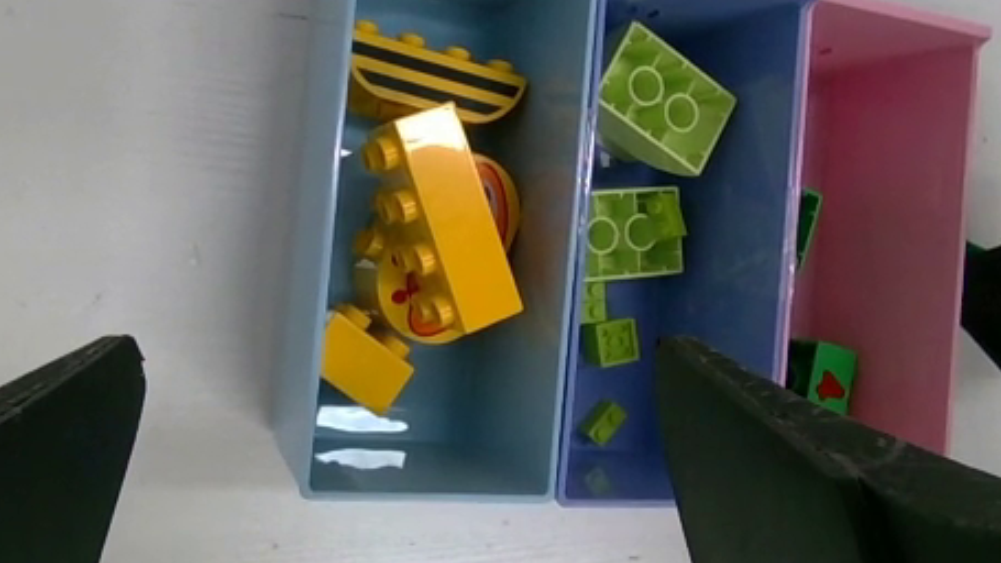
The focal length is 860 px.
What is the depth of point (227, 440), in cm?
29.2
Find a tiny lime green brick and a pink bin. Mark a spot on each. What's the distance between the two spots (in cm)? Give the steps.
Tiny lime green brick: pixel (665, 111), depth ≈ 29.0 cm
Pink bin: pixel (889, 84), depth ≈ 32.7 cm
Offset across the image ≈ 9.8 cm
Depth offset = 32.7 − 29.0 = 3.7 cm
Total distance = √(offset across the image² + depth offset²) = √(9.8² + 3.7²) = 10.5 cm
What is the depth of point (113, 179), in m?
0.280
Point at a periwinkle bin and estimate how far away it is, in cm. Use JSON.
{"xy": [738, 18], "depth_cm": 29.6}
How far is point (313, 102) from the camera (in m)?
0.283
